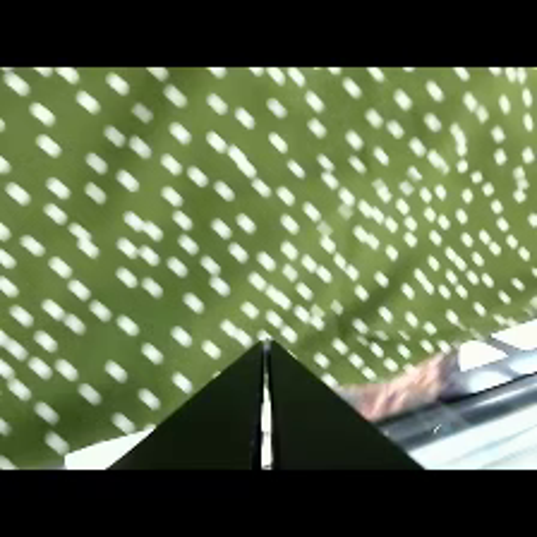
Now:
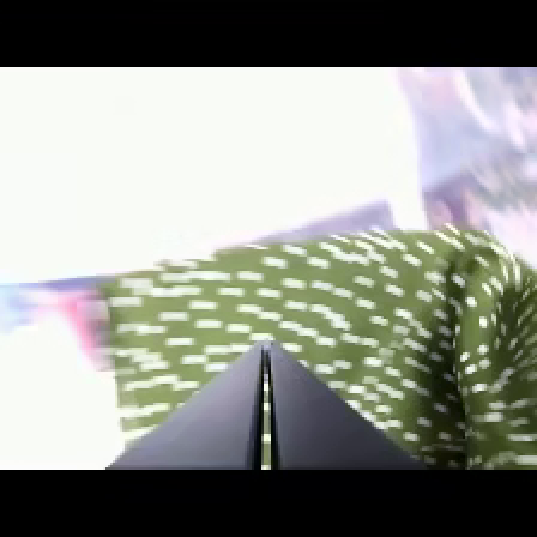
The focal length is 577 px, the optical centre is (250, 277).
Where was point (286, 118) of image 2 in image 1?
out of view
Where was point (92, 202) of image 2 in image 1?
out of view
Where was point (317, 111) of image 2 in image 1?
out of view
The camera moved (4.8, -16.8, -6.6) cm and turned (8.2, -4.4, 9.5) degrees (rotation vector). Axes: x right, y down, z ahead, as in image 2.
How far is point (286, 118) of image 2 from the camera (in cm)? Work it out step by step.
Match in image 1: out of view, so can't triangulate
Estimated depth ≈ 33.8 cm
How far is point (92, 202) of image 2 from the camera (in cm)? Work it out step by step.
Match in image 1: out of view, so can't triangulate
Estimated depth ≈ 29.8 cm
